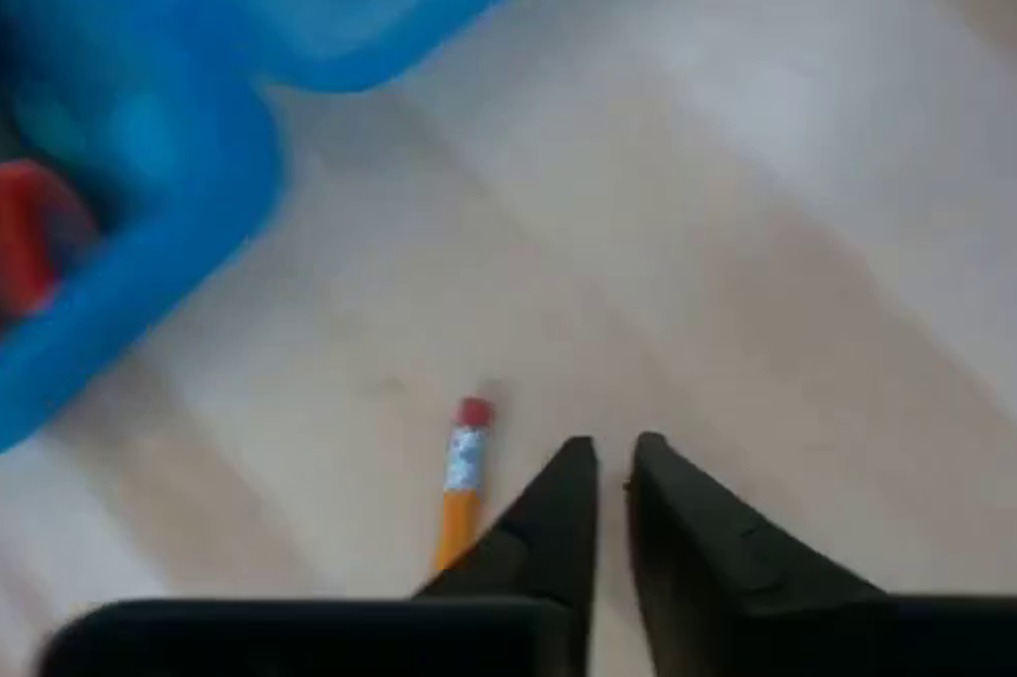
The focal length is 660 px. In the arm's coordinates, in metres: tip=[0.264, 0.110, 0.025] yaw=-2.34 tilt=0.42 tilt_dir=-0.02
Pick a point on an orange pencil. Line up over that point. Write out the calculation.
Orange pencil: at (452, 543)
Spot straight below the gripper: (605, 463)
Error right in the image ≈ -0.006 m
Error up in the image ≈ 0.001 m
Image right, in the arm's axes = (cos(yaw), sin(yaw)) = (cos(-2.34), sin(-2.34)) = (-0.696, -0.718)
Image up, in the arm's axes = (-sin(yaw), cos(yaw)) = (0.718, -0.696)
Move = error right * image right + error up * image up = -0.006 * (-0.696, -0.718) + 0.001 * (0.718, -0.696) = (0.005, 0.004) m
New position = tip + move = (0.264, 0.110) + (0.005, 0.004) = (0.269, 0.114) m
Length of the move = sqrt(0.005^2 + 0.004^2) = 0.006 m
Lined up before moving (within 0.02 m)? 0.006 < 0.02, so yes
